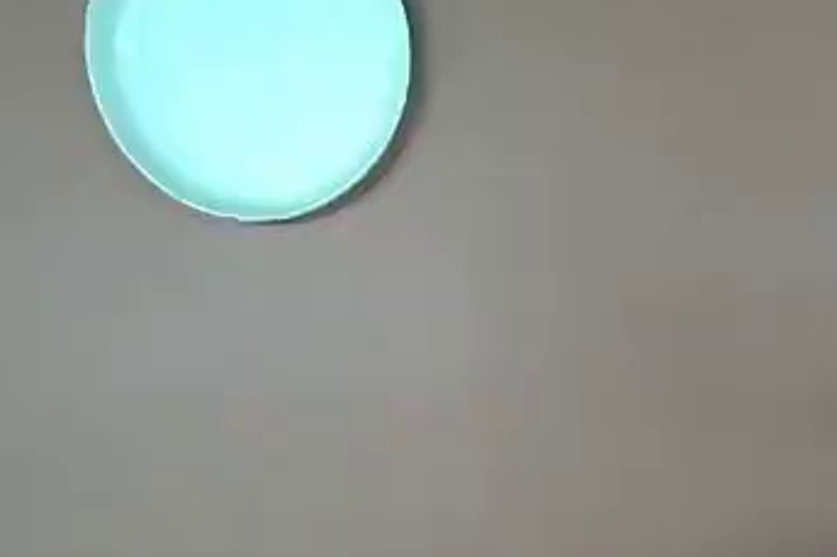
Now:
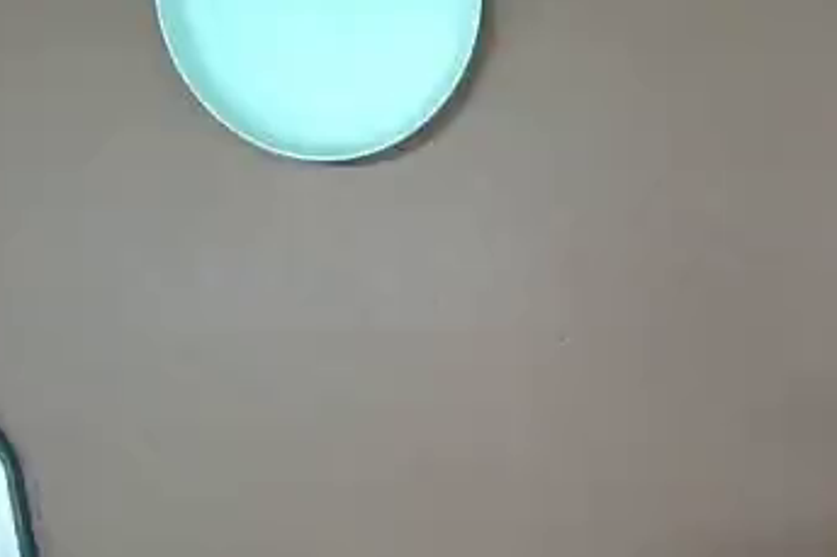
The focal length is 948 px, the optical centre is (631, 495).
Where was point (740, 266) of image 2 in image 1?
[686, 303]
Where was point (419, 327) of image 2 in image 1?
[367, 378]
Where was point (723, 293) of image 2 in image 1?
[670, 331]
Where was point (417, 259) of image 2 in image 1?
[362, 310]
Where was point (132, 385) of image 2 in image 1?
[82, 449]
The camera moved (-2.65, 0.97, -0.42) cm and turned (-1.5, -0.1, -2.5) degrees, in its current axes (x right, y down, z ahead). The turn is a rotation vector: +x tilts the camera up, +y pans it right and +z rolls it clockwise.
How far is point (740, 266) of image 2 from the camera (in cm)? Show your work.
In image 1: (686, 303)
Lens distortion: small
Without the rotation = (686, 303) rotated by (1.5, 0.1, 2.5) degrees = (697, 280)
Shift in x = 697 - 740 = -43 px
Pixels from centre = 697 - 631 = 66 px
Depth = (focal length * move right - pixels from centre * move ahead) / shift = (948 * (-2.65) - 66 * (-0.42)) / (-43) = (-2512.2 - (-27.72)) / (-43) = -2484.48 / (-43) = 57.8 cm
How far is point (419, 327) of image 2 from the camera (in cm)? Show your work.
In image 1: (367, 378)
Lens distortion: small
Without the rotation = (367, 378) rotated by (1.5, 0.1, 2.5) degrees = (374, 341)
Shift in x = 374 - 419 = -45 px
Pixels from centre = 374 - 631 = -257 px
Depth = (focal length * move right - pixels from centre * move ahead) / shift = (948 * (-2.65) - (-257) * (-0.42)) / (-45) = (-2512.2 - 107.94) / (-45) = -2620.14 / (-45) = 58.2 cm
